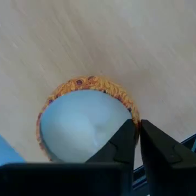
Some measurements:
Is the orange-rimmed holder at column 79, row 122 less than 0.87 in from the gripper's fingertips? no
